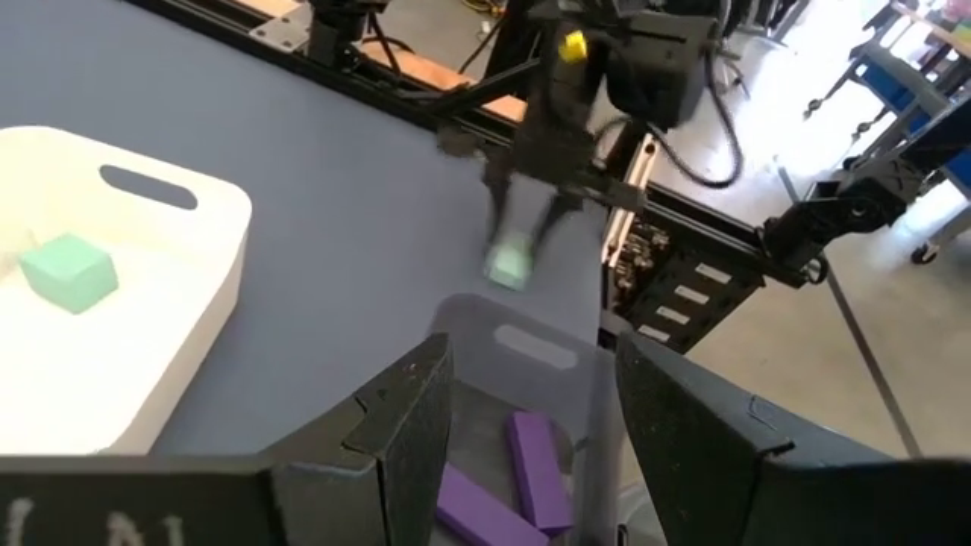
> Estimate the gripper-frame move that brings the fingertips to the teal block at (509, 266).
Right 0.5 cm / down 8.1 cm / forward 30.9 cm
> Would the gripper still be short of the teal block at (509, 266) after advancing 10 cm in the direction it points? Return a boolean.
True
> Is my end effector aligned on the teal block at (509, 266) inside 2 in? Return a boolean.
False
